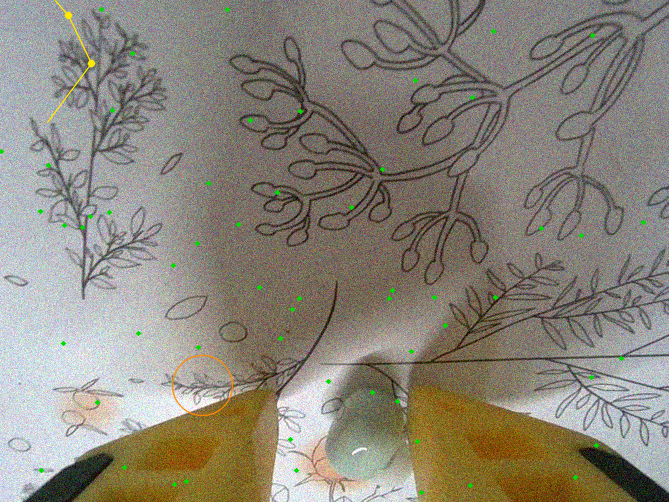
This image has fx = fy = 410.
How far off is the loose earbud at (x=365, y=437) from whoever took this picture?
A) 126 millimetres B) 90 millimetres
B
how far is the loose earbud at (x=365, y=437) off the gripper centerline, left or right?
right by 5 millimetres
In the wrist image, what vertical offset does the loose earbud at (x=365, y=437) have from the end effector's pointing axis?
down by 4 millimetres
